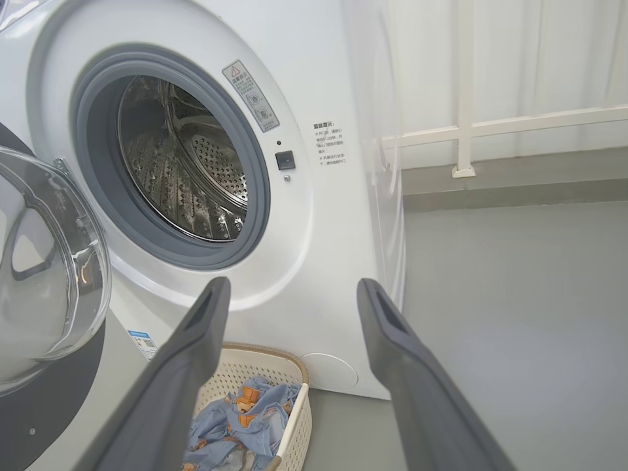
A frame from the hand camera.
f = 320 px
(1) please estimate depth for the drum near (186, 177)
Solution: 78.2 centimetres
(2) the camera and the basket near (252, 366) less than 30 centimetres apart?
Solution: No
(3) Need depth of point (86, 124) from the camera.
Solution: 45.8 centimetres
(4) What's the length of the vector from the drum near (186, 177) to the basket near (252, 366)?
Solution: 47.9 centimetres
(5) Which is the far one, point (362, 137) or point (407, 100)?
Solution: Point (407, 100)
